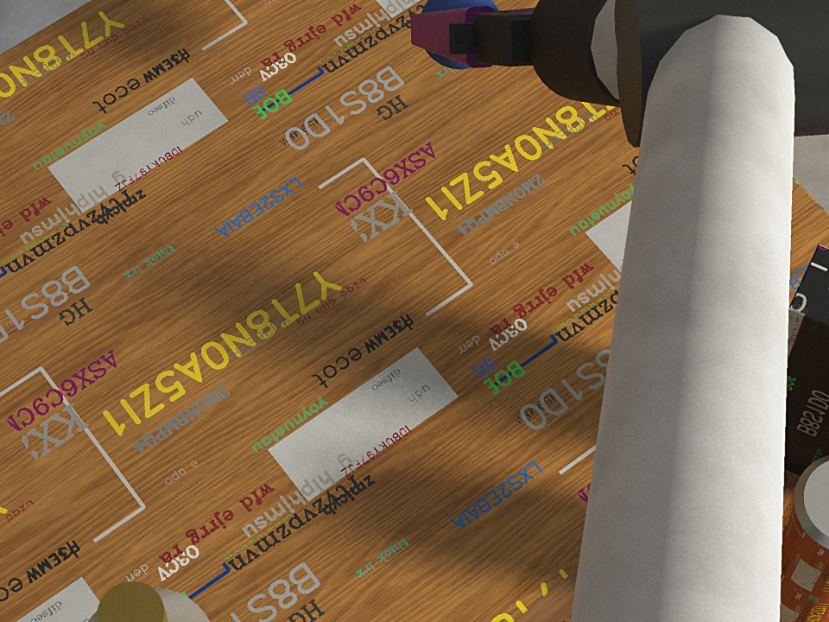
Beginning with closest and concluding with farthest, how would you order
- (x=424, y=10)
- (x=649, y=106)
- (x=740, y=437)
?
(x=740, y=437) → (x=649, y=106) → (x=424, y=10)

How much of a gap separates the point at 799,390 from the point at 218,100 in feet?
1.358

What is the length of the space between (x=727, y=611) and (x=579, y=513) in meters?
0.584

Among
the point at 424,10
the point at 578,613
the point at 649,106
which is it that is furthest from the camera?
the point at 424,10

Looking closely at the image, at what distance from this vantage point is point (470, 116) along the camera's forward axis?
4.161 ft

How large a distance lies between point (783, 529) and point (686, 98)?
32.2 centimetres

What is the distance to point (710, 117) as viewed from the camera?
2.573 ft

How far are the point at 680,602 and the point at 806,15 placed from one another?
1.182ft

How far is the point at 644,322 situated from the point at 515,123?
591mm

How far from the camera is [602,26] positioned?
93.6cm

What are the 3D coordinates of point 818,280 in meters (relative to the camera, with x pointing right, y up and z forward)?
(0.198, 0.015, 1.015)

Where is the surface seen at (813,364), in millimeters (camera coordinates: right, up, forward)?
(201, -27, 1045)

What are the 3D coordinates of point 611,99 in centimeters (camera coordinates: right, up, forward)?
(9.1, 9.8, 95.6)

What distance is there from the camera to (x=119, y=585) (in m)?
0.924

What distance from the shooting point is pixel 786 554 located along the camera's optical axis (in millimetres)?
1052

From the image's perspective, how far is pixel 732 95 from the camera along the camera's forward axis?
799 millimetres

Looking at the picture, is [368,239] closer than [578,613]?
No

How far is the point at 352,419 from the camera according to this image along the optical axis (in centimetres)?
117.9

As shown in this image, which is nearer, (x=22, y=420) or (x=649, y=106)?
(x=649, y=106)

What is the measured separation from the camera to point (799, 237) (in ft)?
4.037

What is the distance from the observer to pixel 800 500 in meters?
1.014

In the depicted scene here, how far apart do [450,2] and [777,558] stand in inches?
23.47

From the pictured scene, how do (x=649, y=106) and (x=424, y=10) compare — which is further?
(x=424, y=10)
